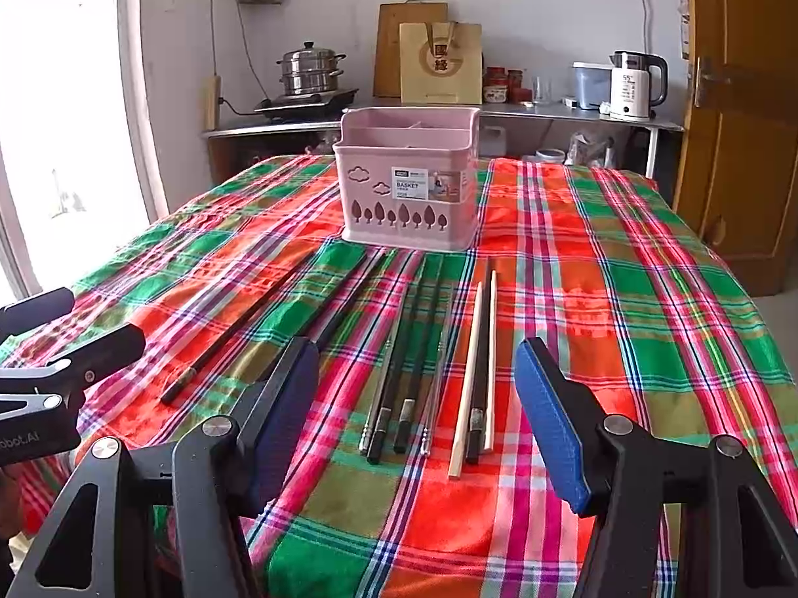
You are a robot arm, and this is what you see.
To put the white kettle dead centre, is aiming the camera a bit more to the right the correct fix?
yes
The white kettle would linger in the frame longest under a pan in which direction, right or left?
right
